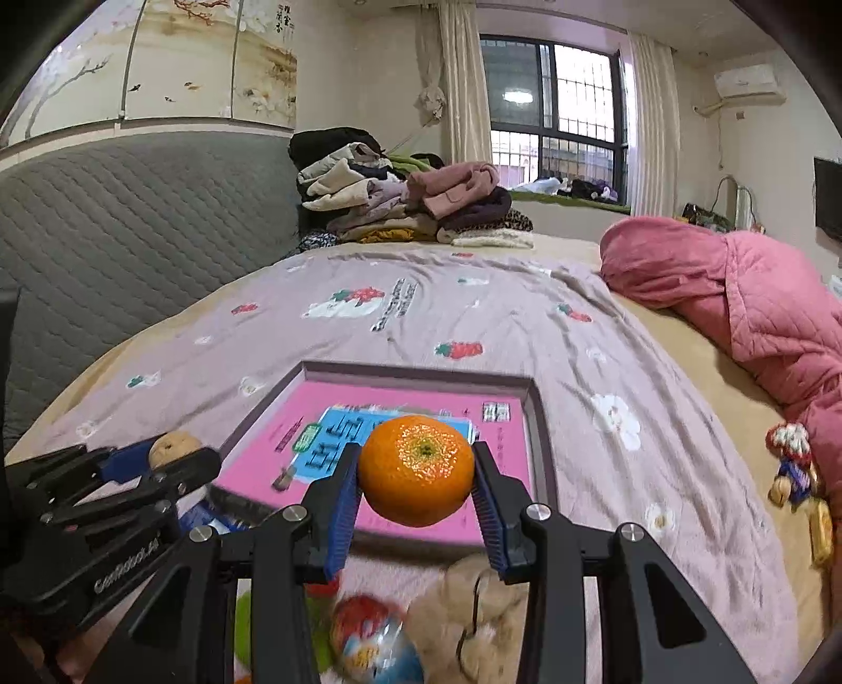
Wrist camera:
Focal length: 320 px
Would the orange tangerine go between two walls 7 centimetres apart? yes
i need the depth for the foil-wrapped egg
Round it. Maybe 12 centimetres.
